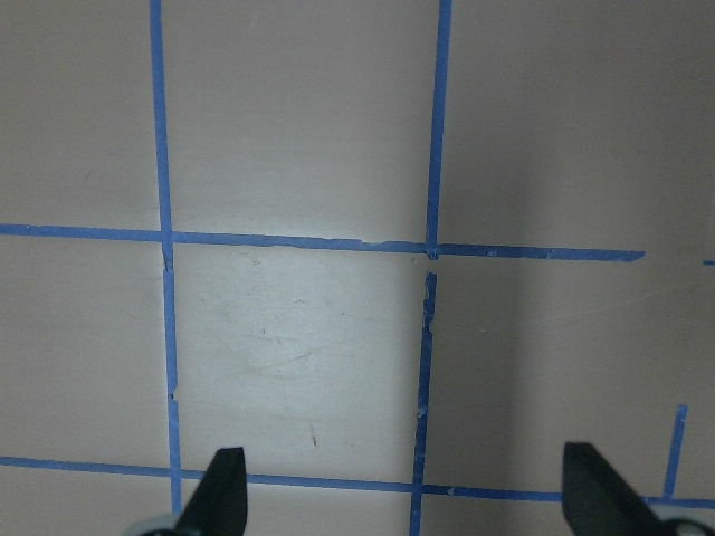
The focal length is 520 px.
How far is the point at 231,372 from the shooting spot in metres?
0.495

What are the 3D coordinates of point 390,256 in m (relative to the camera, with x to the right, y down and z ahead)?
(0.027, -0.013, 0.465)

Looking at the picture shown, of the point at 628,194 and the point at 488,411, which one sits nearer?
the point at 628,194

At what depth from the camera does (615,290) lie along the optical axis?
46.3cm

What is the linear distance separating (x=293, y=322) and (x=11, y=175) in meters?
0.286

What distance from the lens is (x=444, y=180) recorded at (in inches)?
17.72

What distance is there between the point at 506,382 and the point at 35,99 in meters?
0.493

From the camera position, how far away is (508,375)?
1.584ft

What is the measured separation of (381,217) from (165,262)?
0.202m

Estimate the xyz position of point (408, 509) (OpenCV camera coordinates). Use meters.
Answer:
(0.047, 0.238, 0.515)

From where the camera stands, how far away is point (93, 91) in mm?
448

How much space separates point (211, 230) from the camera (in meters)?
0.468

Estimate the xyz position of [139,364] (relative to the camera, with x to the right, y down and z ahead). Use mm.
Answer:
(-213, 91, 497)

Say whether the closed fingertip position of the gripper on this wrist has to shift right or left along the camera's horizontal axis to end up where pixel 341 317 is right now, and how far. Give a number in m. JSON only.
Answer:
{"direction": "left", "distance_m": 0.030}

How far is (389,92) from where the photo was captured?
1.435 ft

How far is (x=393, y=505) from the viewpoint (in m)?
0.515

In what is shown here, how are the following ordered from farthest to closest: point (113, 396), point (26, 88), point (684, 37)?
point (113, 396)
point (26, 88)
point (684, 37)

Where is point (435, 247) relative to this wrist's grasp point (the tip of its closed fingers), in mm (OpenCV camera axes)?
(54, -78, 302)

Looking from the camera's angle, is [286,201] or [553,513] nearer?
[286,201]

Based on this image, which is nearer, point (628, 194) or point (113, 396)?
point (628, 194)

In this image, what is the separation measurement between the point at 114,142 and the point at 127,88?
0.048m

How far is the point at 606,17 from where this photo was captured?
418 millimetres

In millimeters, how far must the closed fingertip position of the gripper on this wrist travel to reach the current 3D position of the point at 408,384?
334

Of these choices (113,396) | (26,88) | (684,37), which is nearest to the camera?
(684,37)

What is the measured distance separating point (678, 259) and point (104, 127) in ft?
1.696

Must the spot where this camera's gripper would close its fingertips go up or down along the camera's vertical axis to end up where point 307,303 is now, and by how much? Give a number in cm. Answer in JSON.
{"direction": "up", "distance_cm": 2.7}

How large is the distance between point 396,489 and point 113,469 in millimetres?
285
